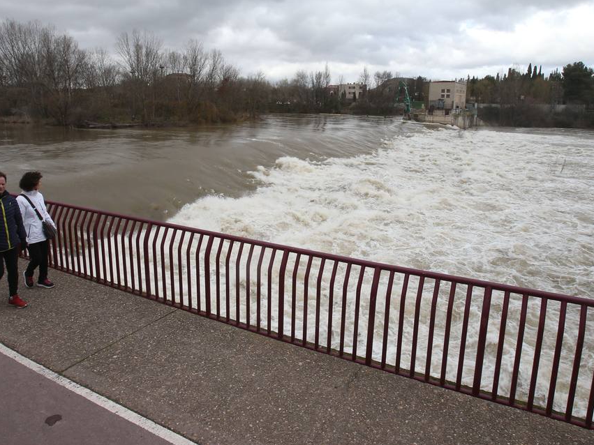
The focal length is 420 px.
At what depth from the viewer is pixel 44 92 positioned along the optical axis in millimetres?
45336

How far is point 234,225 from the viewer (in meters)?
12.4

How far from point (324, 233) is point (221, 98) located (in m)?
47.2

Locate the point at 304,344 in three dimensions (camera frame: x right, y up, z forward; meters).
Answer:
(0.07, -1.28, 4.65)

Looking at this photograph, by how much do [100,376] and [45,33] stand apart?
58924mm

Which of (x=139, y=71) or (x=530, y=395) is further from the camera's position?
(x=139, y=71)

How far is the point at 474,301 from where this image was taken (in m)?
8.19

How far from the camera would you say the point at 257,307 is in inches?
176

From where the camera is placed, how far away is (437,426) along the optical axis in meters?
3.57

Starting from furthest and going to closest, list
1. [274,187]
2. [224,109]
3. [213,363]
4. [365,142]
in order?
[224,109], [365,142], [274,187], [213,363]

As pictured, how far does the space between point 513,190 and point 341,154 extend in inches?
440

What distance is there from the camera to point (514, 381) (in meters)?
3.81

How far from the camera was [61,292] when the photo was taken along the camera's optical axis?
5.68 metres

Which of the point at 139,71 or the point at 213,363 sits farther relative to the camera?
the point at 139,71

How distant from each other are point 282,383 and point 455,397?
1.53 m

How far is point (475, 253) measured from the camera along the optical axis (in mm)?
10770

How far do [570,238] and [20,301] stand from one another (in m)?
13.1

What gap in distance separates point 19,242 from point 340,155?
23.5 metres

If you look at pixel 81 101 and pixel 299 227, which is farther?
pixel 81 101

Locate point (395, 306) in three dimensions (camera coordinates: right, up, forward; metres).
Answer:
(1.75, -1.48, 7.87)

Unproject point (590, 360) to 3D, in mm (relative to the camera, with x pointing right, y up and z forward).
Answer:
(4221, -1955, 6495)

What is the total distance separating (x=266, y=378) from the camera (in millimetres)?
4093

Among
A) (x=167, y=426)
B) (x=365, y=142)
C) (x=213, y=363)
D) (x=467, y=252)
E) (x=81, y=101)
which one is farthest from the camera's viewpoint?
(x=81, y=101)
